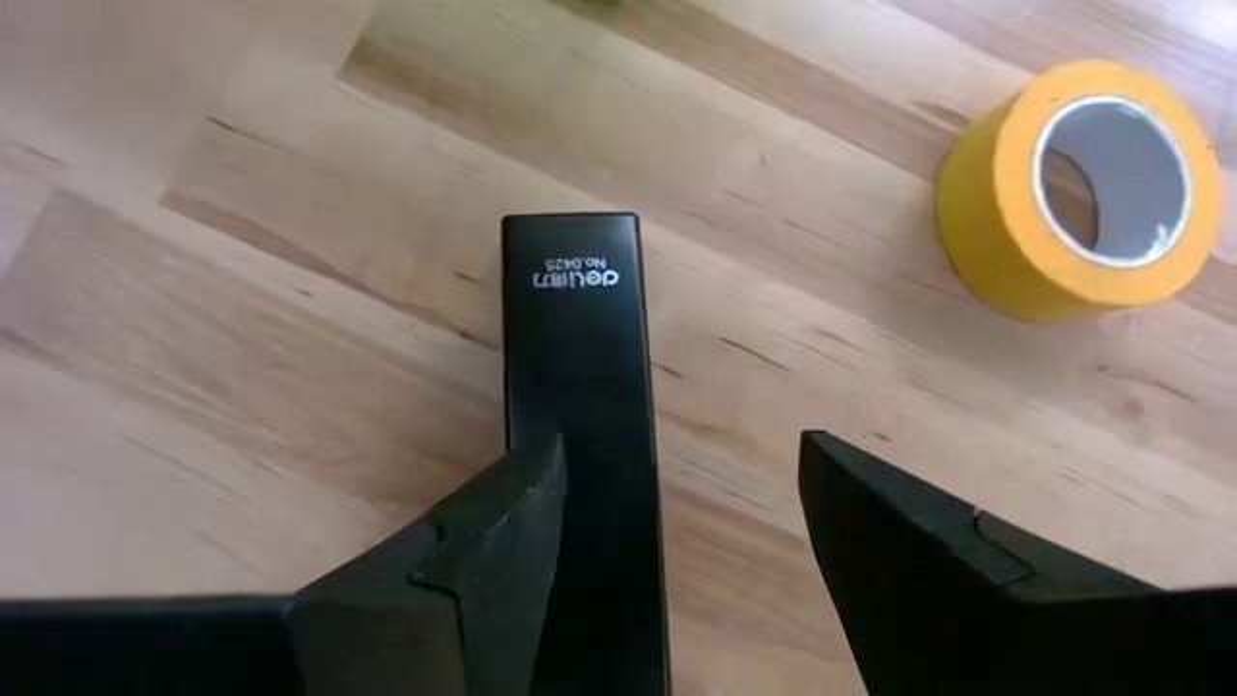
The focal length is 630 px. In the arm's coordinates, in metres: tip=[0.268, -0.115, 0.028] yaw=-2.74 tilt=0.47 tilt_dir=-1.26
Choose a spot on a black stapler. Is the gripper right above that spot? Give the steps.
Black stapler: at (578, 387)
Spot straight below the gripper: (663, 444)
Error right in the image ≈ -0.020 m
Error up in the image ≈ 0.013 m
Image right, in the arm's axes = (cos(yaw), sin(yaw)) = (cos(-2.74), sin(-2.74)) = (-0.920, -0.391)
Image up, in the arm's axes = (-sin(yaw), cos(yaw)) = (0.391, -0.920)
Move = error right × image right + error up × image up = -0.020 × (-0.920, -0.391) + 0.013 × (0.391, -0.920) = (0.023, -0.004) m
New position = tip + move = (0.268, -0.115) + (0.023, -0.004) = (0.291, -0.119) m
Distance to move = √(0.023² + (-0.004)²) = 0.023 m
Lined up (within 0.02 m)? 0.023 ≥ 0.02, so no
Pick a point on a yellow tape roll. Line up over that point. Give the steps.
Yellow tape roll: at (1083, 184)
Spot straight below the gripper: (663, 444)
Error right in the image ≈ 0.119 m
Error up in the image ≈ 0.072 m
Image right, in the arm's axes = (cos(yaw), sin(yaw)) = (cos(-2.74), sin(-2.74)) = (-0.920, -0.391)
Image up, in the arm's axes = (-sin(yaw), cos(yaw)) = (0.391, -0.920)
Move = error right × image right + error up × image up = 0.119 × (-0.920, -0.391) + 0.072 × (0.391, -0.920) = (-0.081, -0.113) m
New position = tip + move = (0.268, -0.115) + (-0.081, -0.113) = (0.187, -0.228) m
Distance to move = √((-0.081)² + (-0.113)²) = 0.139 m
Lined up already (within 0.02 m)? 0.139 ≥ 0.02, so no
